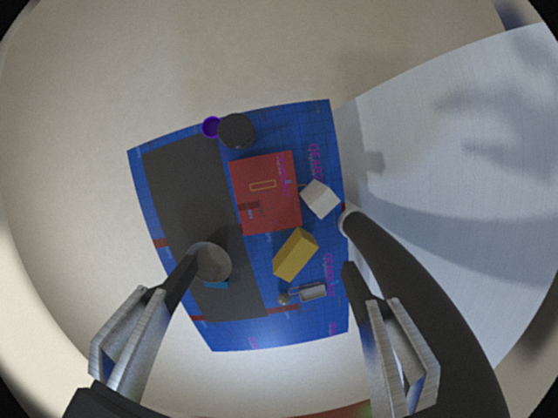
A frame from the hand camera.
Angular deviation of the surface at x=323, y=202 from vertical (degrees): 89
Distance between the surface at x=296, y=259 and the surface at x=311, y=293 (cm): 21
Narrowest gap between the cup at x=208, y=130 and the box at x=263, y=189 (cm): 7
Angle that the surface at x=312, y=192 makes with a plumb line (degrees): 0
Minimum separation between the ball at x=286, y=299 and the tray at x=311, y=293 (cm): 3
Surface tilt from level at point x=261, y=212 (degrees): 0
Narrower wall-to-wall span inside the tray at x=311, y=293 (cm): 5
